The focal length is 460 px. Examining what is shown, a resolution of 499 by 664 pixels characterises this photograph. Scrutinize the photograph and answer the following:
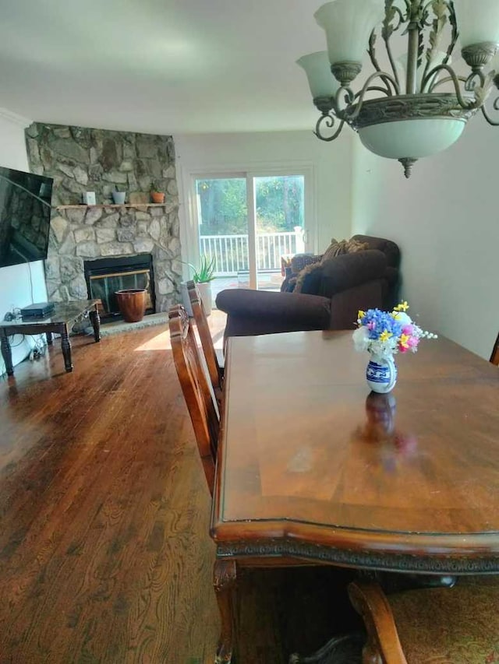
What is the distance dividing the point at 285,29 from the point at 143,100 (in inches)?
76.0

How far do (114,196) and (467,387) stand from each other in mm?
5176

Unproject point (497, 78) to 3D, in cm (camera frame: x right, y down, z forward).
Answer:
(79, -82, 147)

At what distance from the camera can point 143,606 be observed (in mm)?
1599

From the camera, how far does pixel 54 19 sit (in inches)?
97.6

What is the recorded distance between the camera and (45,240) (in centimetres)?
482

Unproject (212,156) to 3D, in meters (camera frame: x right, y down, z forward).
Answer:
(-0.50, -2.40, 6.24)

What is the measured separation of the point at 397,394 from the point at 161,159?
552cm

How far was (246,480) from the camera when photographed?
0.99 meters

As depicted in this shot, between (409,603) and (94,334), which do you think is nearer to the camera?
(409,603)

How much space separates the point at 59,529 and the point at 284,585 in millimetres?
1022

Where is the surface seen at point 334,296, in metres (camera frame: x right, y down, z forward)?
(0.67, -0.27, 3.57)

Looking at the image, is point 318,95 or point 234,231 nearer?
point 318,95

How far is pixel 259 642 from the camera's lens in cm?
145

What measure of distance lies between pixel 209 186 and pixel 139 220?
44.8 inches

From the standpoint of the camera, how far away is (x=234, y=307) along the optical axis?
3.61 m

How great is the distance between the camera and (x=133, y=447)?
2723 millimetres

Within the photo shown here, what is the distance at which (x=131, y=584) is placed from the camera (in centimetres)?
169

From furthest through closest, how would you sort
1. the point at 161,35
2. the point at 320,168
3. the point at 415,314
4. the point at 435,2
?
the point at 320,168 > the point at 415,314 > the point at 161,35 > the point at 435,2

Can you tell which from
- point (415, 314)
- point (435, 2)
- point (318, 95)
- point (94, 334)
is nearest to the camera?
point (435, 2)

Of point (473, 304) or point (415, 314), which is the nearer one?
point (473, 304)

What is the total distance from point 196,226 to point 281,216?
1.22 metres

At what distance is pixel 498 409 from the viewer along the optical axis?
51.4 inches
